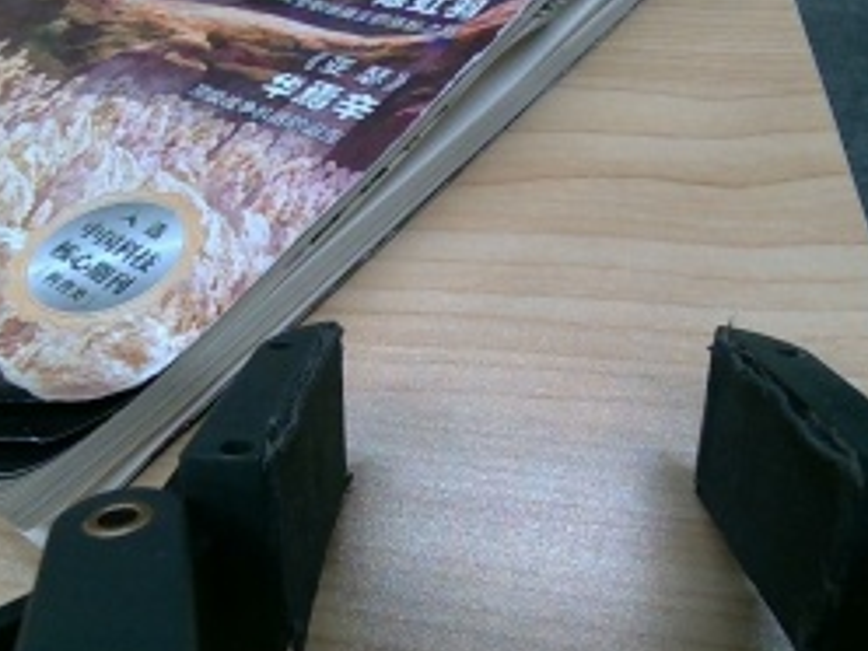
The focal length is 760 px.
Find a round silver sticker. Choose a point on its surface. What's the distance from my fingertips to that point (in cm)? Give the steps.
Where the fingertips would meet: at (520, 418), depth ≈ 11.2 cm
Round silver sticker: at (110, 253), depth ≈ 12.0 cm
Forward = object depth - fingertip depth = 12.0 - 11.2 = 0.8 cm
Right of the fingertips ≈ -6.4 cm
Down from the fingertips ≈ -2.6 cm
Distance = √(forward² + right² + down²) = √(0.8² + (-6.4)² + (-2.6)²) = 7.0 cm
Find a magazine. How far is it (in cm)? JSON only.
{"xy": [82, 145], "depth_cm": 13.8}
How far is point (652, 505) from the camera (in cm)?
11.1
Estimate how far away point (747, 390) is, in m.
0.09
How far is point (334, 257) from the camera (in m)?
0.13
